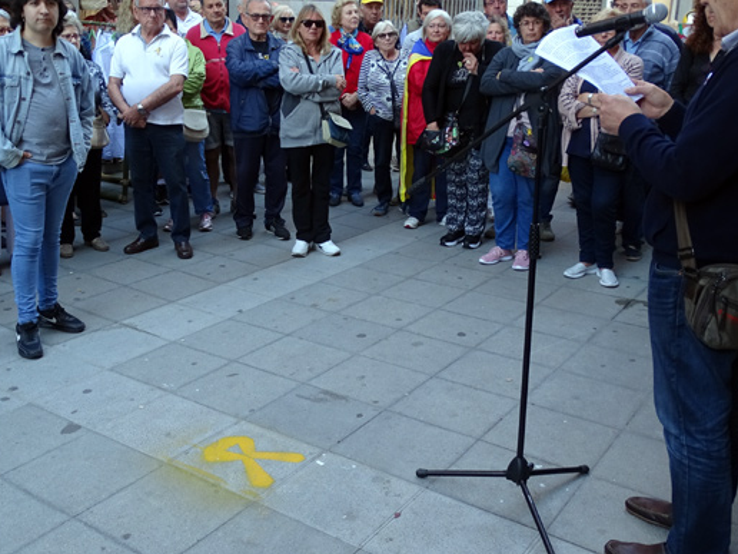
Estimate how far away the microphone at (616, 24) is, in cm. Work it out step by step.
Edges: (575, 35), (667, 11)
Actual size parallel to the image plane ~ 30.5 cm
Size in pixels = sqrt((667 - 575)**2 + (35 - 11)**2) = 95 px
Focal length ~ 780 px
Distance = focal length * actual size / size in pixels = 780 * 30.5 / 95 = 250.4 cm
